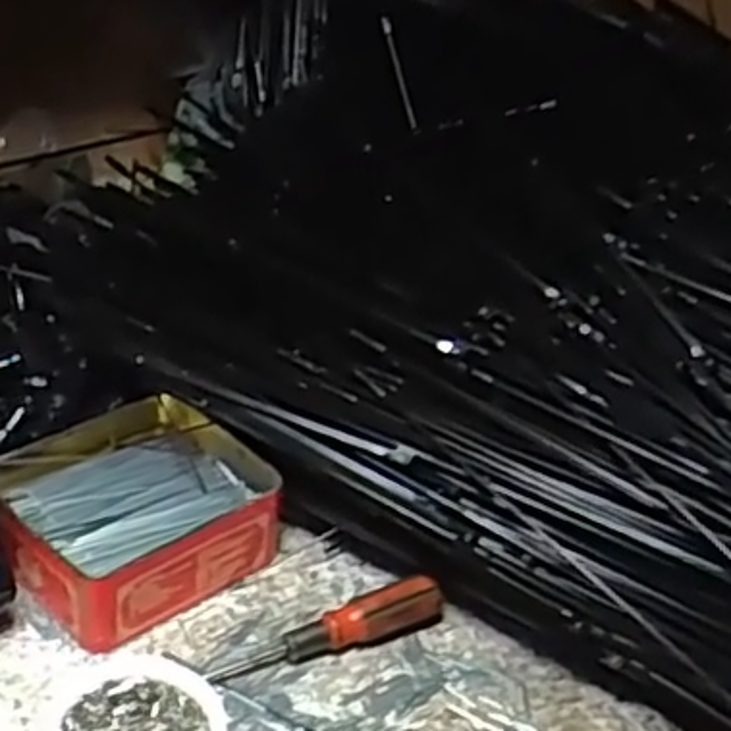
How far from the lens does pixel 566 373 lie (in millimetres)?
549

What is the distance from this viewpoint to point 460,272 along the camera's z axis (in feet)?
1.975

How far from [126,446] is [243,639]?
0.137 m

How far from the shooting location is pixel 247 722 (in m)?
0.497

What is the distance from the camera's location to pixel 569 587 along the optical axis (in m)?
0.527

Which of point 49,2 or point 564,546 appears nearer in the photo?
point 564,546

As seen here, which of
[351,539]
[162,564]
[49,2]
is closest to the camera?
[162,564]

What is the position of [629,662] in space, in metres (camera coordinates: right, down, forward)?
(0.120, 0.134, 0.516)

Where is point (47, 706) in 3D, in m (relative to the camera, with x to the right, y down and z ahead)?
(-0.140, 0.149, 0.485)

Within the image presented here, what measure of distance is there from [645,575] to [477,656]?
9.2cm

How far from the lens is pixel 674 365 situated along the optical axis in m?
0.529

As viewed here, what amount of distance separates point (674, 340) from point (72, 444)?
0.991 ft

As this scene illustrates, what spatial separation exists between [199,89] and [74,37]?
0.287ft

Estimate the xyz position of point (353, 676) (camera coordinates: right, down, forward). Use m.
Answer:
(-0.005, 0.146, 0.528)

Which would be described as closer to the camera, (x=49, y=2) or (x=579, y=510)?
(x=579, y=510)

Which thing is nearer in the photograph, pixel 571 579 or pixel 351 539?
pixel 571 579

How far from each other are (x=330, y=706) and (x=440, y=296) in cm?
21.6

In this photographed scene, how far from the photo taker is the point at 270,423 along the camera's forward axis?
0.575 meters

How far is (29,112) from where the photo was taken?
0.751 m

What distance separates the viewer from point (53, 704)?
1.594 feet

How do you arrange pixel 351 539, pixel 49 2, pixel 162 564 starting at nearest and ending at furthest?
1. pixel 162 564
2. pixel 351 539
3. pixel 49 2

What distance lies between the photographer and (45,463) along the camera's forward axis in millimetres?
576

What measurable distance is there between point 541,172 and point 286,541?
0.232 m
